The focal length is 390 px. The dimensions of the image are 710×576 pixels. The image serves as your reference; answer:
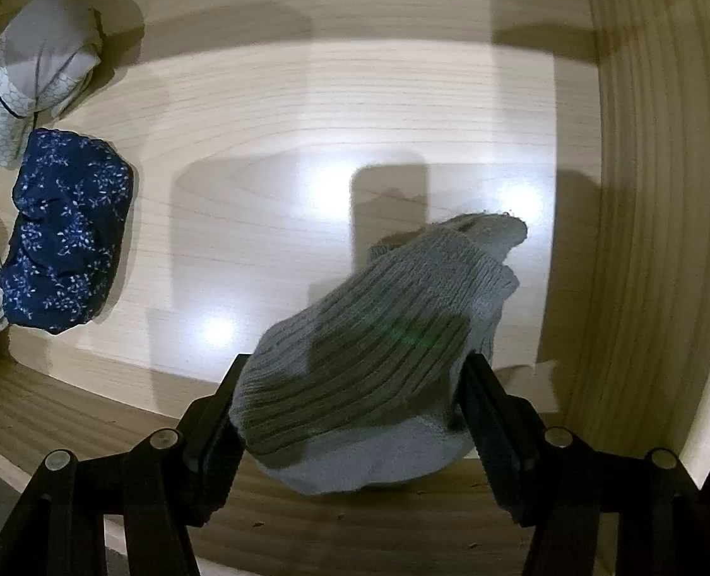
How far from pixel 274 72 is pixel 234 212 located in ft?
0.162

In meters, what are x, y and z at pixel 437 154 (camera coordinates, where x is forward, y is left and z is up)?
(0.111, -0.025, 0.040)

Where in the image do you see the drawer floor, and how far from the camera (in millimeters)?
[361, 87], 110 millimeters

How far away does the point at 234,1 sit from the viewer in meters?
0.108

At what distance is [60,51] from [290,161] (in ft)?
0.449

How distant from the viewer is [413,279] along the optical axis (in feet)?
0.325

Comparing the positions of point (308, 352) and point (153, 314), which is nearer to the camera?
point (308, 352)

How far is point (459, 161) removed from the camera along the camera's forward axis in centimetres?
11.0

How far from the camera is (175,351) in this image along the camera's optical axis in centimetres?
13.7

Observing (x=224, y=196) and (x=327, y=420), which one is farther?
(x=224, y=196)

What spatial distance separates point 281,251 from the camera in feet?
0.404

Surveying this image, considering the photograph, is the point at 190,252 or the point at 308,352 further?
the point at 190,252

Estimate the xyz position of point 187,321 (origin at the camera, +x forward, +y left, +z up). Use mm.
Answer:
(134, 61, -13)

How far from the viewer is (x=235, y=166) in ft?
0.394

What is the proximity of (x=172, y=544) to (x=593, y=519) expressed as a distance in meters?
0.072

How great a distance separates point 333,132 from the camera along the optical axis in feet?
0.373

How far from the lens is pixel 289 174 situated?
118mm

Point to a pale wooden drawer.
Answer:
(664, 150)
